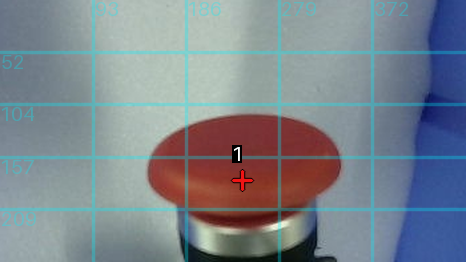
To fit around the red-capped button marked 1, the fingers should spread 0.045 m.
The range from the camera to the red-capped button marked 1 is 0.135 m.
